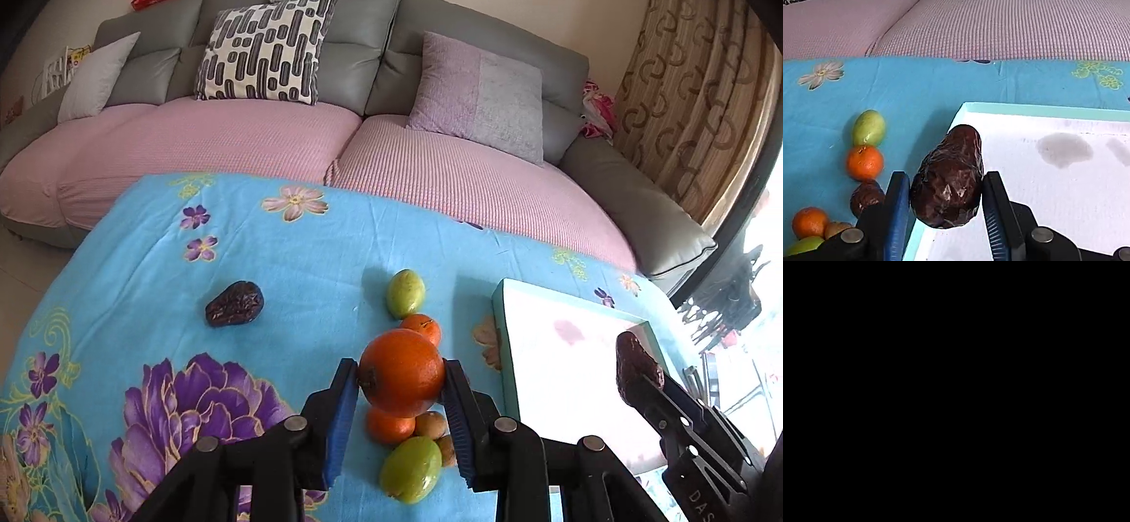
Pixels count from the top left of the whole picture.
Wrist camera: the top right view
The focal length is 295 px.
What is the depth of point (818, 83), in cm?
44.5
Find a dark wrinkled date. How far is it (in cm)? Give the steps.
Position in the image: (948, 178)
Edge pixels: (917, 171), (981, 180)
Size in pixels = √((981 − 917)² + (180 − 171)²) = 65 px
True size ≈ 2.6 cm
Distance = focal length × true size / size in pixels = 295 × 2.6 / 65 = 11.8 cm
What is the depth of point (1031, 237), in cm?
7.4
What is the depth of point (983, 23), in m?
0.546
